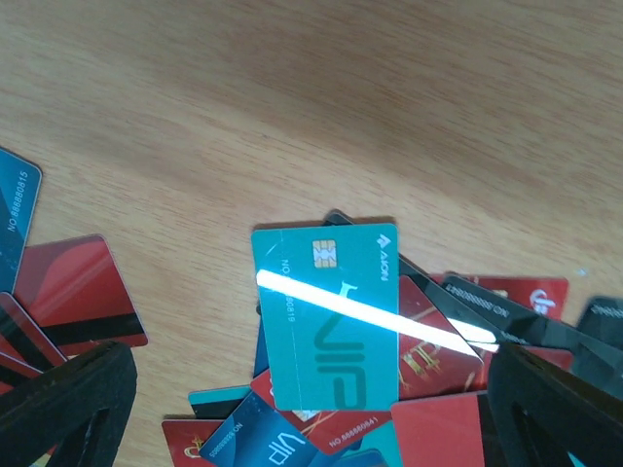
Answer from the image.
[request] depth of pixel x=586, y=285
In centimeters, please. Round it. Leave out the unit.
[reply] 14
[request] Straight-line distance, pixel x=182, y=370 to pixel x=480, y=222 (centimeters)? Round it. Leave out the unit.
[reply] 14
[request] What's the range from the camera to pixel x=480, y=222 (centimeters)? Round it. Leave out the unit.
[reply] 14
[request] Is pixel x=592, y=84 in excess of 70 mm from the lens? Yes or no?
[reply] yes
